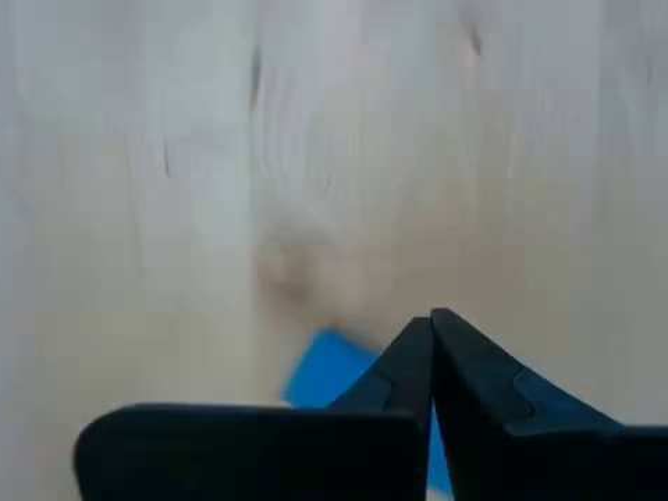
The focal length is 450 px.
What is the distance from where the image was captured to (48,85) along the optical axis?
193 millimetres

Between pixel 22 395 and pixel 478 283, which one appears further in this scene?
pixel 22 395

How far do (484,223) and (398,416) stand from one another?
0.515 feet

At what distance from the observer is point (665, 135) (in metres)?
0.168

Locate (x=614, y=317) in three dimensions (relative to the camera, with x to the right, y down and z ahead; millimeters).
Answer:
(116, 28, 176)

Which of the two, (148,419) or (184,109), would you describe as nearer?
(148,419)

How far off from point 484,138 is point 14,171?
19.4 cm

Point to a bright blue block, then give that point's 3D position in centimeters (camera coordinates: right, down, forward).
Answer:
(329, 368), at (-0.2, 4.9, 18.9)

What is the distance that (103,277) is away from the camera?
198mm

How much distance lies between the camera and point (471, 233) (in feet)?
0.589

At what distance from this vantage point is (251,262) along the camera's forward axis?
0.190m

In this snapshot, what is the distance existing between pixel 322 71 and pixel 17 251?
0.149 meters

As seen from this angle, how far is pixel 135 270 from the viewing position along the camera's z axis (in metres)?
0.196

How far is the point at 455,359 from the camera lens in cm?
7.6

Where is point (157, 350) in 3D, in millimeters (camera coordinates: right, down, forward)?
(-75, 43, 198)

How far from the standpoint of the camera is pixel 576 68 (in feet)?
0.556
